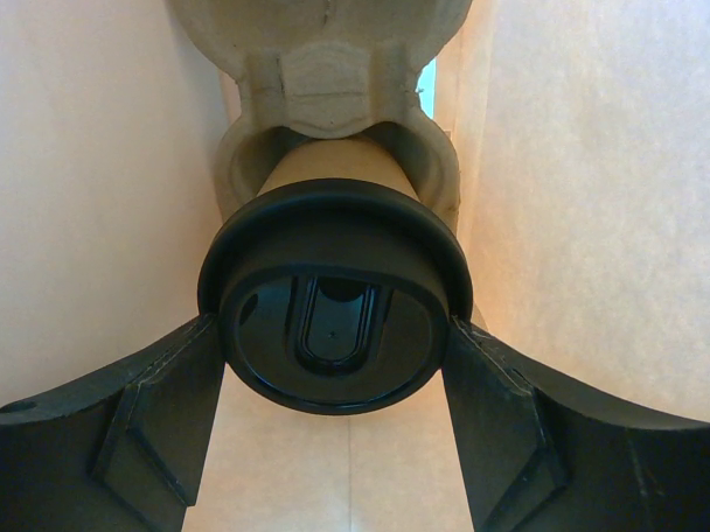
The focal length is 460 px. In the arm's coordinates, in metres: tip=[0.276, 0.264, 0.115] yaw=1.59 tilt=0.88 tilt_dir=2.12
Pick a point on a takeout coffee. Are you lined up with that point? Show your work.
Takeout coffee: pixel (334, 323)
Where the gripper would land, going straight down: (324, 308)
Error right in the image ~ -0.008 m, after correcting for the viewing angle (in raw pixels, the point is right of the landing spot)
Error up in the image ~ 0.003 m
Image right, in the arm's axes = (cos(yaw), sin(yaw)) = (cos(1.59), sin(1.59)) = (-0.019, 1.000)
Image up, in the arm's axes = (-sin(yaw), cos(yaw)) = (-1.000, -0.019)
Move = error right * image right + error up * image up = -0.008 * (-0.019, 1.000) + 0.003 * (-1.000, -0.019) = (-0.003, -0.008) m
Goal = tip + move = (0.276, 0.264) + (-0.003, -0.008) = (0.273, 0.256) m
Distance to move = sqrt((-0.003)**2 + (-0.008)**2) = 0.009 m
Lined up (within 0.02 m)? 0.009 < 0.02, so yes
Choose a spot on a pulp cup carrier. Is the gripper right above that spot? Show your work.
Pulp cup carrier: pixel (319, 55)
Where the gripper would land, going straight down: (324, 308)
Error right in the image ~ 0.049 m
Error up in the image ~ 0.071 m
Image right, in the arm's axes = (cos(yaw), sin(yaw)) = (cos(1.59), sin(1.59)) = (-0.019, 1.000)
Image up, in the arm's axes = (-sin(yaw), cos(yaw)) = (-1.000, -0.019)
Move = error right * image right + error up * image up = 0.049 * (-0.019, 1.000) + 0.071 * (-1.000, -0.019) = (-0.072, 0.048) m
Goal = tip + move = (0.276, 0.264) + (-0.072, 0.048) = (0.204, 0.312) m
Distance to move = sqrt((-0.072)**2 + 0.048**2) = 0.087 m
Lined up (within 0.02 m)? 0.087 >= 0.02, so no
